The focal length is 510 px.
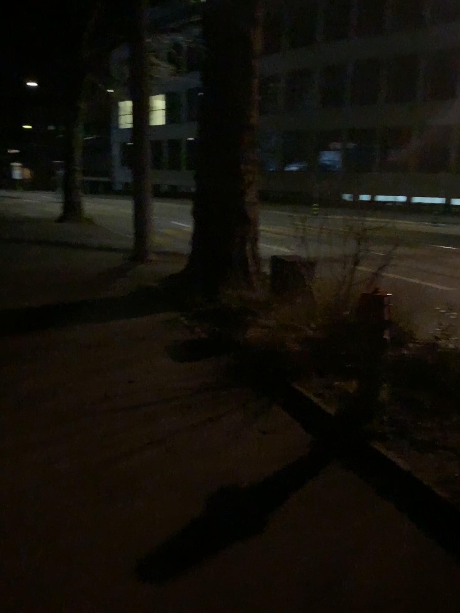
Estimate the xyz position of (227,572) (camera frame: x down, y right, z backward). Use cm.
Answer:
(107, -1, -201)

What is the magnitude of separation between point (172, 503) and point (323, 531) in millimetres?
712

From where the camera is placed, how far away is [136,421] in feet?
10.8

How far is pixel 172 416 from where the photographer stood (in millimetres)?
3367

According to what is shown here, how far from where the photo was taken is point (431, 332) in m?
4.26

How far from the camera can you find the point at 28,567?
6.59 feet

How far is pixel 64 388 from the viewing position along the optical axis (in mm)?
3777

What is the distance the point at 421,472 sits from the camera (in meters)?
2.61

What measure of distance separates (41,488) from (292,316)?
2.59 meters

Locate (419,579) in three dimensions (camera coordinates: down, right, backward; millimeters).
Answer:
(1093, 743, -1994)

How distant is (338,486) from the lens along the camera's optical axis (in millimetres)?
2604

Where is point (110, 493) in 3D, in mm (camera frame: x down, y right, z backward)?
(947, -581, -2498)

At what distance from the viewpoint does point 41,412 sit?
338cm

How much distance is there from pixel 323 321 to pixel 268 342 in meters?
0.51

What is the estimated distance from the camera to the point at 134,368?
419 centimetres
